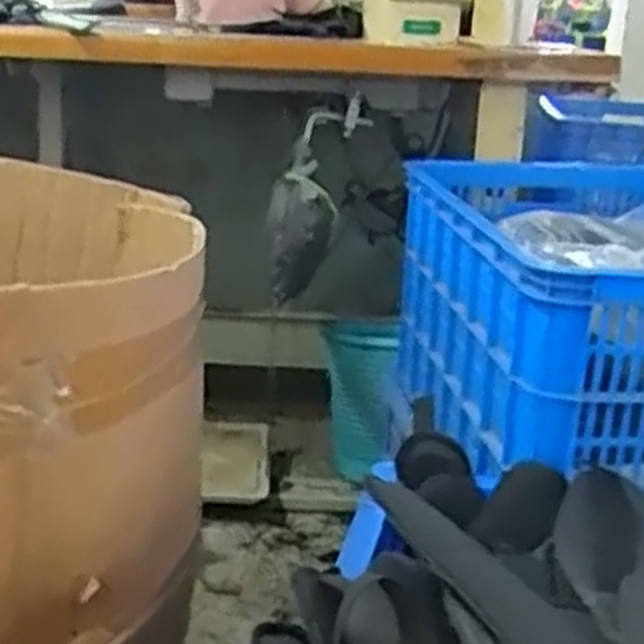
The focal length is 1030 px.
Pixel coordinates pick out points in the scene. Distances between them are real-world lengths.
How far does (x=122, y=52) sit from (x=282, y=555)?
0.772 metres

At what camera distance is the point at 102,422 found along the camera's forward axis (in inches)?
27.29

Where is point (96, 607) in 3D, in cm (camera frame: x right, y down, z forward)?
(-15.6, 19.7, 72.4)

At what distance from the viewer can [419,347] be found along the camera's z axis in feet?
4.394

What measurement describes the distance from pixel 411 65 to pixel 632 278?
655 mm

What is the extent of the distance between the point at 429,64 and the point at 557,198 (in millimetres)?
261

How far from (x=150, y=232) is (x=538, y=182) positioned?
2.059 feet

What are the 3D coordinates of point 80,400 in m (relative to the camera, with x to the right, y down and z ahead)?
(-0.158, 0.051, 0.676)

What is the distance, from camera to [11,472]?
2.105 feet

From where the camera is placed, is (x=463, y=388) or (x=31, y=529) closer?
(x=31, y=529)

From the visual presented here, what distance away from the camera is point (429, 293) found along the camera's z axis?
129.3cm

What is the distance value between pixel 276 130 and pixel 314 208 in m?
0.279

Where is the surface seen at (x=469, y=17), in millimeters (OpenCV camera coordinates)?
(221, -454, 1528)

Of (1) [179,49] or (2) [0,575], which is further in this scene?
(1) [179,49]

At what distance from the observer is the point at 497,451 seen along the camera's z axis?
1.057 m

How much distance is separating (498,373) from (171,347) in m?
0.377

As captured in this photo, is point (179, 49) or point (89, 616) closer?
point (89, 616)

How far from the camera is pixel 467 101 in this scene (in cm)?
151.4

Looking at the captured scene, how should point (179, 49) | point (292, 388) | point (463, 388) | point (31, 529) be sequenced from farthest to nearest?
point (292, 388), point (179, 49), point (463, 388), point (31, 529)

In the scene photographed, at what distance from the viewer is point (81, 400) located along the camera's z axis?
67.8 cm

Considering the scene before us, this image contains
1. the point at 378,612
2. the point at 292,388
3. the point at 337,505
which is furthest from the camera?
the point at 292,388

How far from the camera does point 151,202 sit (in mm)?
1017

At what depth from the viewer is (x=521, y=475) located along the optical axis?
2.919 ft
